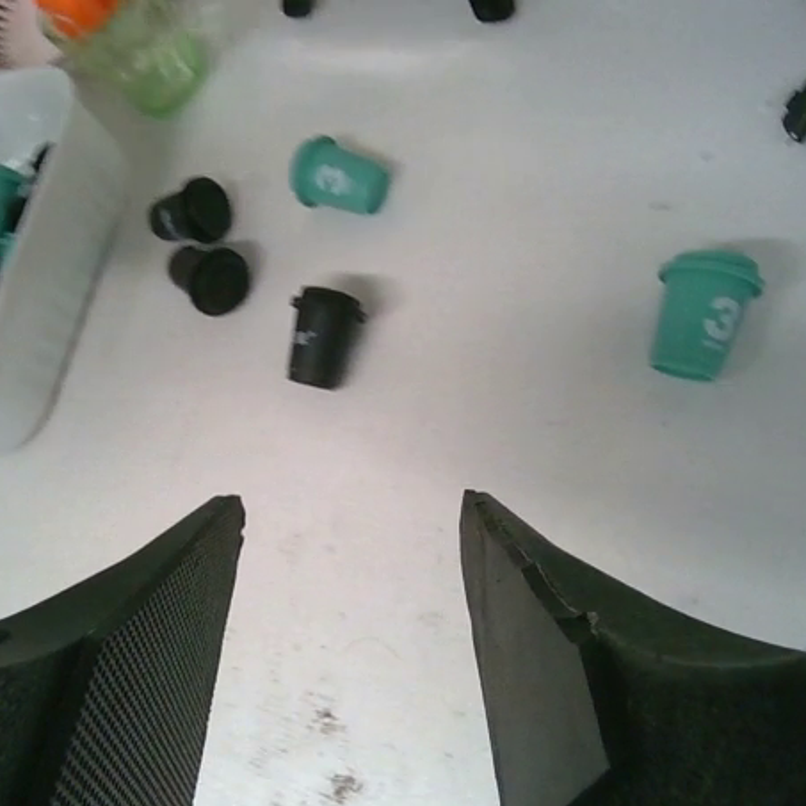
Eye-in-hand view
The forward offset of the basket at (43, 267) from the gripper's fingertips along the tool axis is 23.8 cm.
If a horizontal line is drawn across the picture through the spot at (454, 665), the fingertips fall above it.
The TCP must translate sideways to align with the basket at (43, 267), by 16.7 cm left.
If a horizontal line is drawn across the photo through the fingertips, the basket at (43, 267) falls above it.
